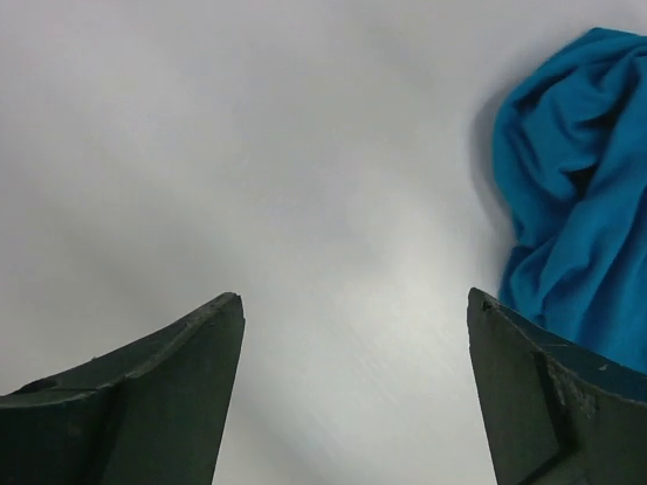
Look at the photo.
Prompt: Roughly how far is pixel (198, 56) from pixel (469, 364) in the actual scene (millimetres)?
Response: Estimated: 289 mm.

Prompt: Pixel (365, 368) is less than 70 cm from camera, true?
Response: Yes

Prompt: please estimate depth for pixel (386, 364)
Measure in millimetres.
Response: Estimated at 333 mm.

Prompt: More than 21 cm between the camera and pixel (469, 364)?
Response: Yes

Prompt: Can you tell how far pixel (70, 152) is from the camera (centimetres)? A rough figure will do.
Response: 32 cm, roughly.

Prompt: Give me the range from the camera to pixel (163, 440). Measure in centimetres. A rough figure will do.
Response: Maybe 9 cm.

